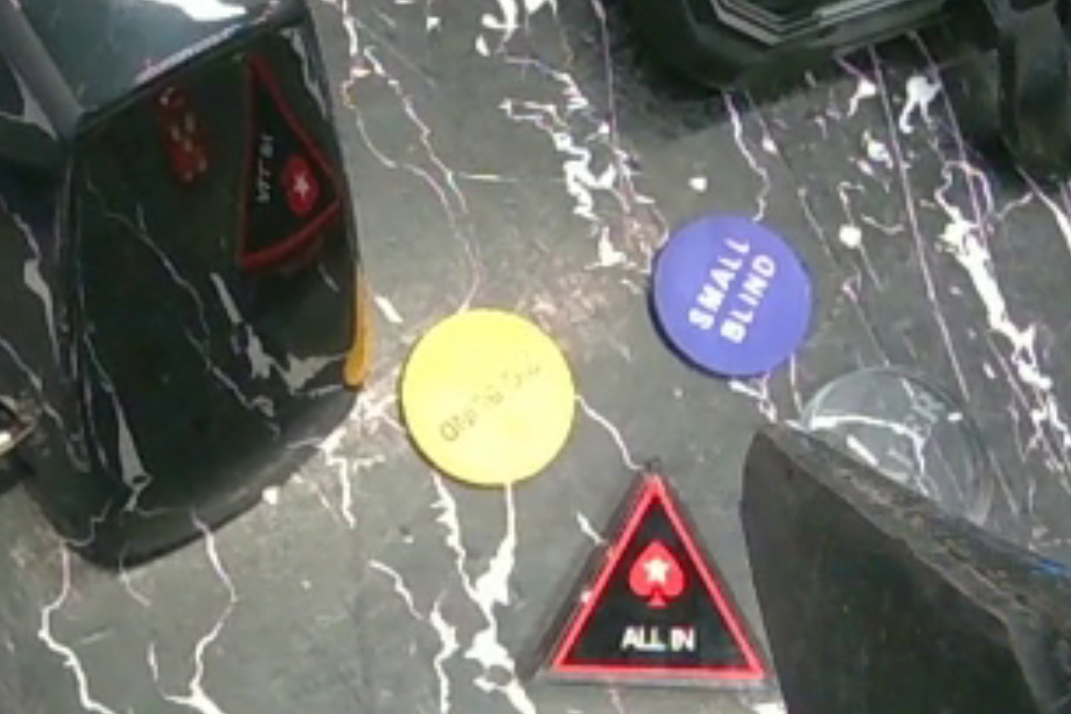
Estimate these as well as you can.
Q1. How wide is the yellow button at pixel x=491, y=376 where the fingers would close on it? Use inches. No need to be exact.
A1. Width-wise, the yellow button at pixel x=491, y=376 comes in at 2 inches.

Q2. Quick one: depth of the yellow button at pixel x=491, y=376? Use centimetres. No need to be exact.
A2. Measured from the camera, the yellow button at pixel x=491, y=376 is 38 centimetres away.

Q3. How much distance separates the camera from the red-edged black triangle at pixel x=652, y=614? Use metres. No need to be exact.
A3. From the viewpoint of this photo, the red-edged black triangle at pixel x=652, y=614 is 0.36 metres away.

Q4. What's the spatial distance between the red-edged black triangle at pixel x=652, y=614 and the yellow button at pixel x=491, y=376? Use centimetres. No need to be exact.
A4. The distance of the red-edged black triangle at pixel x=652, y=614 from the yellow button at pixel x=491, y=376 is about 8 centimetres.

